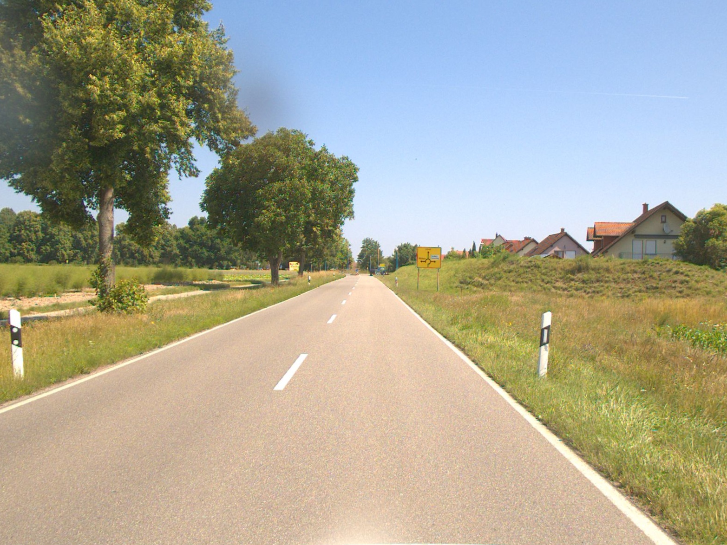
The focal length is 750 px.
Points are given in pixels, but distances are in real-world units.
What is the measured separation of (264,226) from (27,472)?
47643mm

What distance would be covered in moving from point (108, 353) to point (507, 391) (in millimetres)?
6861

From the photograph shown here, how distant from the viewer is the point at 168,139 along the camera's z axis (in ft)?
73.7

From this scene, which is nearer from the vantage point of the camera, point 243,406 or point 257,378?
point 243,406

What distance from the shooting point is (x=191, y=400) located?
883cm

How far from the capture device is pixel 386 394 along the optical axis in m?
9.24

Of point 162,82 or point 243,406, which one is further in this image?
point 162,82

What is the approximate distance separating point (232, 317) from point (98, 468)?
667 inches

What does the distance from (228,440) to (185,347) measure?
8.75m

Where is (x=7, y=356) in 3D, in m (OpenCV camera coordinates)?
(-5.78, 1.30, 12.43)

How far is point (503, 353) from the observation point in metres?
12.5

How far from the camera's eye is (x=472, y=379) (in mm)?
10715

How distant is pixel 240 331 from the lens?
1855cm

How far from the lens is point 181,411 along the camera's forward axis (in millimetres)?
8153

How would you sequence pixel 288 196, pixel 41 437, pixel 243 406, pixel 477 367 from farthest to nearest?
pixel 288 196
pixel 477 367
pixel 243 406
pixel 41 437

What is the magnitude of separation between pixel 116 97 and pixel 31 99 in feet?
6.44

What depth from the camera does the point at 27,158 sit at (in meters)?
19.3

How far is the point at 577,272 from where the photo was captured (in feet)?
168

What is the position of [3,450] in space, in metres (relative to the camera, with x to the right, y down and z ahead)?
(-3.04, 1.44, 6.47)

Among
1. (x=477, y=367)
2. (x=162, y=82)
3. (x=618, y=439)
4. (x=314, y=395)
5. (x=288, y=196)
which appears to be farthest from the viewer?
(x=288, y=196)

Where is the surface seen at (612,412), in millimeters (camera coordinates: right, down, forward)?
(2489, 1336, 7409)

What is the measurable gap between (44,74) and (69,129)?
4.77 feet

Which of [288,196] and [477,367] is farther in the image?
[288,196]
